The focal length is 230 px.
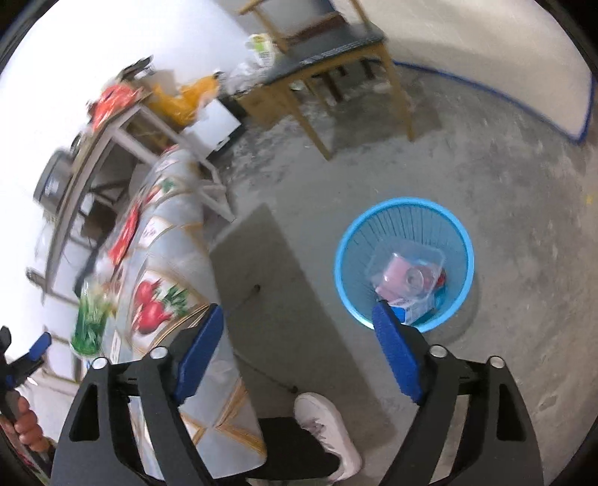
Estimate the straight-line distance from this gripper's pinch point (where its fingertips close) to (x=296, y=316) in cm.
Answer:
55.7

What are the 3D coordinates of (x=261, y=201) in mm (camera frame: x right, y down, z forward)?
(-149, -194, 974)

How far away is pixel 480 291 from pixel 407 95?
0.873m

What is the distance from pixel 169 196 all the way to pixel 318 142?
60.7cm

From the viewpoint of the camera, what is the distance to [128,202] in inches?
44.40

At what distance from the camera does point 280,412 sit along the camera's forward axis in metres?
0.542

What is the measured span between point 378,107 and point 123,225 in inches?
42.06

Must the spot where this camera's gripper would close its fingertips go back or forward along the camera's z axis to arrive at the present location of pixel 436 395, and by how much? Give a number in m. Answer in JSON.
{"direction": "back", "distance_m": 0.081}

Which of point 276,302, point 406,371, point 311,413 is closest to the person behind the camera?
point 406,371

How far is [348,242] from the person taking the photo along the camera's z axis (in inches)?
16.72

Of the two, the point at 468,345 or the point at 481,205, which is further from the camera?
the point at 481,205

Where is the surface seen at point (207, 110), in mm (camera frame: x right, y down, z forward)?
(-603, -925, 1281)

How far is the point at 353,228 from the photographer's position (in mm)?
426

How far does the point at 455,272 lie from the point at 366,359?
0.304 meters

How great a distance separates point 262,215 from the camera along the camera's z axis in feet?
3.052

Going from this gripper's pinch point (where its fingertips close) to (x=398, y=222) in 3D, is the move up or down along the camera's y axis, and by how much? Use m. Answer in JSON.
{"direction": "up", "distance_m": 0.086}

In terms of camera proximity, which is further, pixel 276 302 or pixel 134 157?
pixel 134 157

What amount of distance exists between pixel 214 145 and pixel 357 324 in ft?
4.743

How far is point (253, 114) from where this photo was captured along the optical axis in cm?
117.0

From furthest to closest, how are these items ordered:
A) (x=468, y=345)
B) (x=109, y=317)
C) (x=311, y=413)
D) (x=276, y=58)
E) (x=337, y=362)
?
1. (x=276, y=58)
2. (x=337, y=362)
3. (x=311, y=413)
4. (x=468, y=345)
5. (x=109, y=317)

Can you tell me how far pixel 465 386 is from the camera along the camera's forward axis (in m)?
0.055

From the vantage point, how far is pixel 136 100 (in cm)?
73.3

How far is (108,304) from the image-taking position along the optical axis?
330mm

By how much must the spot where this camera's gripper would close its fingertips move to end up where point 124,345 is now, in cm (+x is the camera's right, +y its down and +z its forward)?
(-21.9, 8.9, 8.1)

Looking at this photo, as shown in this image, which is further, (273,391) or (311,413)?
(273,391)

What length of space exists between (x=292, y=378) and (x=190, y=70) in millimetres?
2144

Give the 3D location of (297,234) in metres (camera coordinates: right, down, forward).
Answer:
(0.004, -0.040, 0.786)
